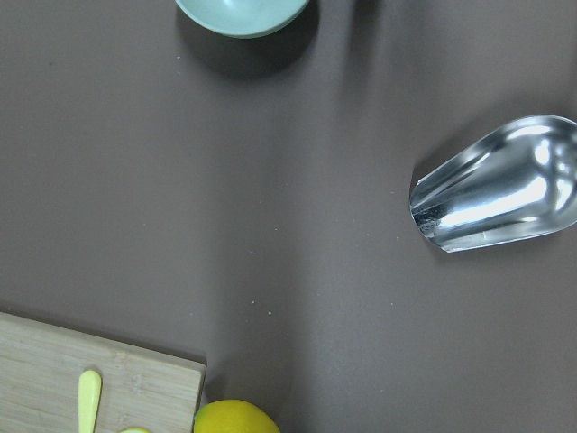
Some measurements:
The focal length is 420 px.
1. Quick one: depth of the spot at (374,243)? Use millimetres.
394 millimetres.
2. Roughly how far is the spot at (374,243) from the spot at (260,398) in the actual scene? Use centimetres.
19.4 centimetres.
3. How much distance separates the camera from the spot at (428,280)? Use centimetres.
39.2 centimetres.
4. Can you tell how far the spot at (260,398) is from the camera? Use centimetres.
41.9 centimetres.
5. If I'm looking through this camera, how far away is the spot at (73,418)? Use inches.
16.8 inches.
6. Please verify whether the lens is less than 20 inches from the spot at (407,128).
Yes.
